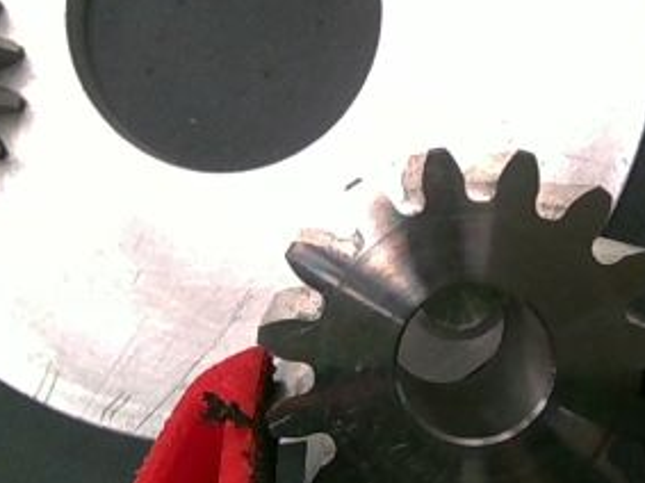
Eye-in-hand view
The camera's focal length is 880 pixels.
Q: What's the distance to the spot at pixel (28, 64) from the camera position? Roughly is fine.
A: Estimated at 15 cm.
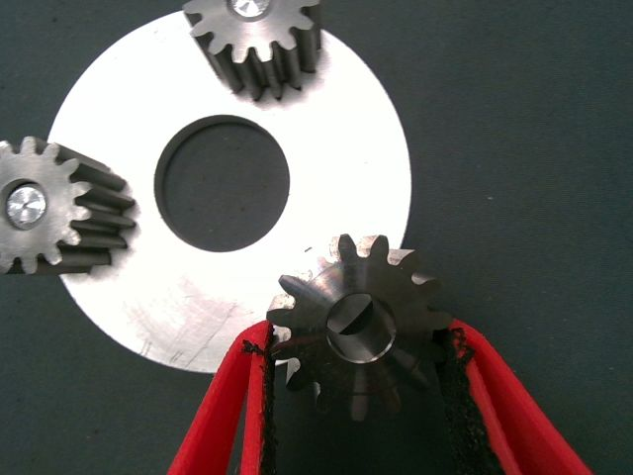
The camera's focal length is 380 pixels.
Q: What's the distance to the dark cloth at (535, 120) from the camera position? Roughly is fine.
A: Estimated at 15 cm.
